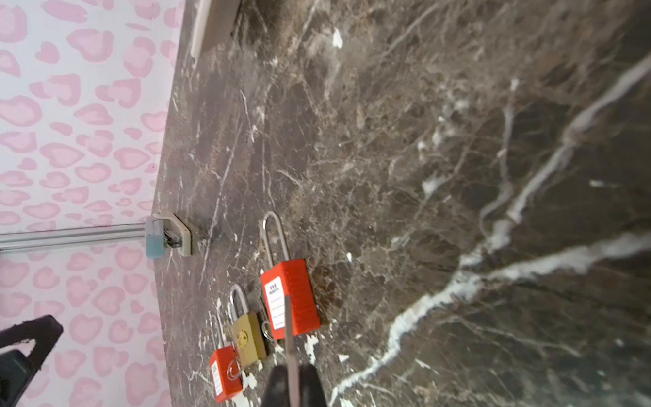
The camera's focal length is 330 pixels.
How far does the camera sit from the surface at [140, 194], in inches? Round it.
about 32in
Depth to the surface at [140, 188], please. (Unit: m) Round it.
about 0.79m
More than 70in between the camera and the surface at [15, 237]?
no
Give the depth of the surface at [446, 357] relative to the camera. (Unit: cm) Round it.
about 15cm
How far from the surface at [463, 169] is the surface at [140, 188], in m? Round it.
about 0.84m
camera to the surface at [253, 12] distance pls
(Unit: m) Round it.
about 0.28m
